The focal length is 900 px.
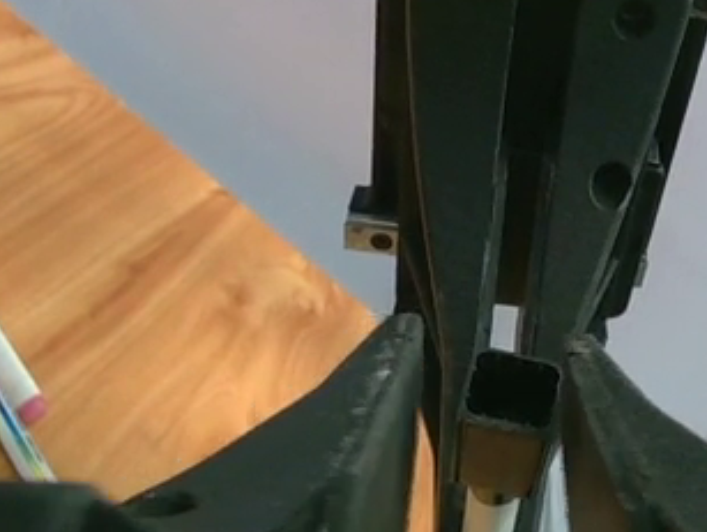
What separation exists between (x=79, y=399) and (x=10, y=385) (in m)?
0.039

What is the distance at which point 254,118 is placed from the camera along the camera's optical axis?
70.2cm

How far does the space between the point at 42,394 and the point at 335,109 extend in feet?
1.118

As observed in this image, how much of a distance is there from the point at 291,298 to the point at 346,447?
525 mm

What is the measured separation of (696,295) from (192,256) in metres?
0.389

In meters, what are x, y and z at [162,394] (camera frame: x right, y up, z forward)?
(-0.094, -0.064, 0.471)

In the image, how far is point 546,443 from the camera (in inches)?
4.75

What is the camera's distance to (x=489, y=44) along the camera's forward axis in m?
0.170

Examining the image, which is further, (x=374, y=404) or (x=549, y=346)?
(x=549, y=346)

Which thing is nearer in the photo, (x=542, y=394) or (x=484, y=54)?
(x=542, y=394)

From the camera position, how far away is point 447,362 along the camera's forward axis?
0.180m

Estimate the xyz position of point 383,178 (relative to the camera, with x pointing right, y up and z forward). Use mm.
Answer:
(8, 22, 226)

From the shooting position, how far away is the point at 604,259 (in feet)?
0.576

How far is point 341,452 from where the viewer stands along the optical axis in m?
0.092

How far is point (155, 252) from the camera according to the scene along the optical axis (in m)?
0.554

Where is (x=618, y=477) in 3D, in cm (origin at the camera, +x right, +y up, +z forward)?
(2.5, -2.0, 8.3)

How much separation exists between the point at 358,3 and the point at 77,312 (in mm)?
310

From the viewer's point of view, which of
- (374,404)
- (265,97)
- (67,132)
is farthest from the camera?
(265,97)

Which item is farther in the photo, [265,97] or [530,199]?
[265,97]

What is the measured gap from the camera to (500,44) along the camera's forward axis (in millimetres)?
170

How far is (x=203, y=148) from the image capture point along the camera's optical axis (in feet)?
2.357

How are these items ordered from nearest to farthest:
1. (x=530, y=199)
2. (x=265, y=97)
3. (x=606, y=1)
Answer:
(x=606, y=1) → (x=530, y=199) → (x=265, y=97)

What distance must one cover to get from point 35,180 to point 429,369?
391mm
